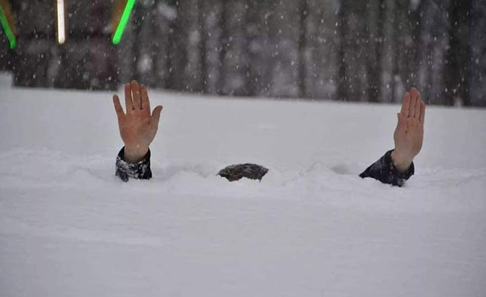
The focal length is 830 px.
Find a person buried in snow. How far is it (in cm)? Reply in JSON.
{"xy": [149, 122], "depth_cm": 230.2}
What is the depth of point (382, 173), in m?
2.349
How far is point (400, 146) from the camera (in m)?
2.315
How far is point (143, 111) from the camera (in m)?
2.301
